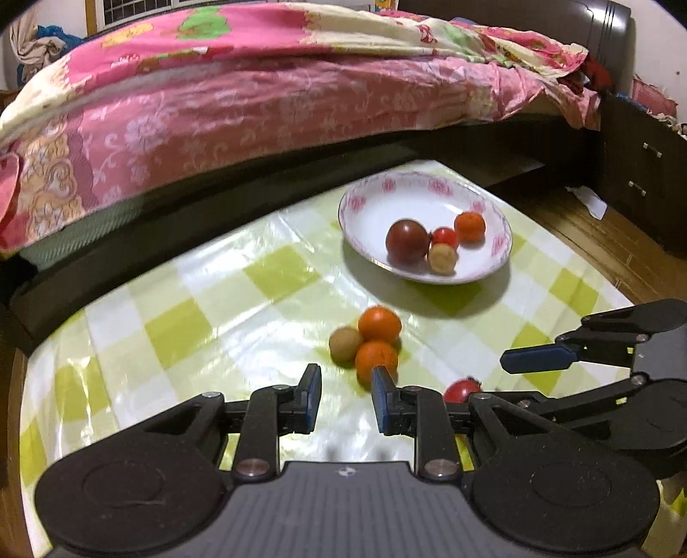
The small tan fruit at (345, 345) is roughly 22mm across.
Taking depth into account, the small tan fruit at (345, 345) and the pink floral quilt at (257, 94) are 268mm apart.
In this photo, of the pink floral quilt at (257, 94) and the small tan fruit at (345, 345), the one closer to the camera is the small tan fruit.
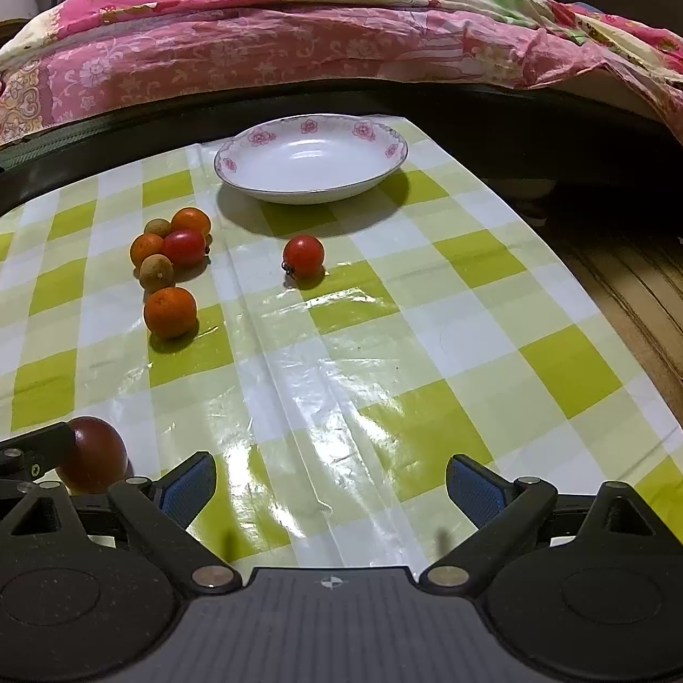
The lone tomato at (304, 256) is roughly 28mm across.
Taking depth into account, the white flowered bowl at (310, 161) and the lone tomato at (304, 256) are 173mm apart.
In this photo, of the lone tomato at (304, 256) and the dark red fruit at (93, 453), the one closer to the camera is the dark red fruit.
